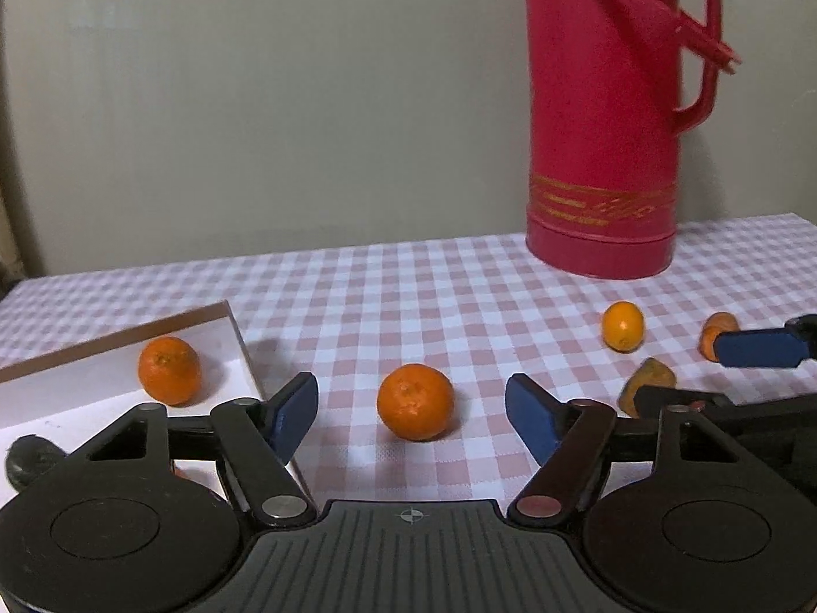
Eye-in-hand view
Spin the picture half a turn in its own plane. Which side of the tall red thermos flask seen at (604, 108) is the round mandarin seen at (415, 401) on then, right or left? Answer in JSON.
Answer:
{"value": "right"}
From the camera's perspective, is 'to the right of the tall red thermos flask seen at (604, 108)' a wrong description of where the round mandarin seen at (415, 401) is? Answer in JSON.
Answer:
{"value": "yes"}
Stretching a string straight from the camera to each, which of the tall red thermos flask seen at (604, 108) or the round mandarin seen at (415, 401) needs more string? Answer in JSON.
Answer:
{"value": "the tall red thermos flask"}
With two side-by-side cameras at this spot, which would have the bigger pixel offset between views: the round mandarin seen at (415, 401) or the tall red thermos flask seen at (604, 108)? Answer in JSON.
Answer:
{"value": "the round mandarin"}
